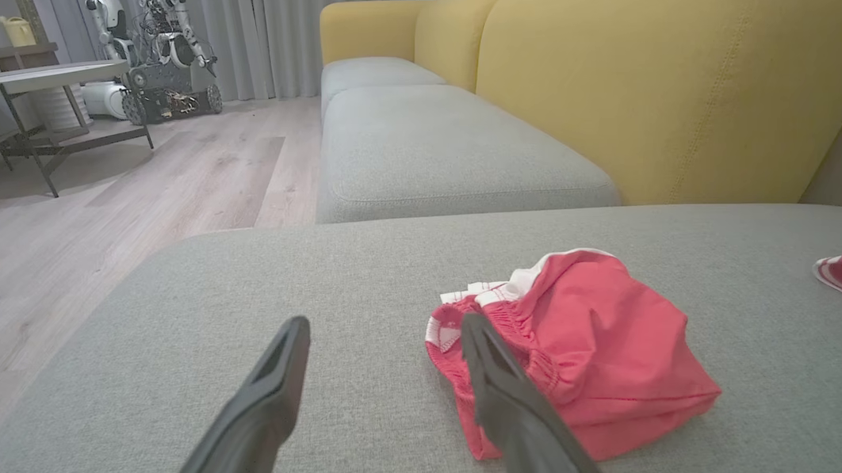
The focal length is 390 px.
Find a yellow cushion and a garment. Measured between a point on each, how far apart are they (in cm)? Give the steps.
Yellow cushion: pixel (694, 87), depth ≈ 58.7 cm
Garment: pixel (592, 330), depth ≈ 22.3 cm
Offset in the image plane ≈ 50.7 cm
Depth offset = 58.7 − 22.3 = 36.4 cm
Total distance = √(offset in the image plane² + depth offset²) = √(50.7² + 36.4²) = 62.4 cm
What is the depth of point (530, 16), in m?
1.063
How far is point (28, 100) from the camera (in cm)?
233.9
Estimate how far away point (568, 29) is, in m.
0.894
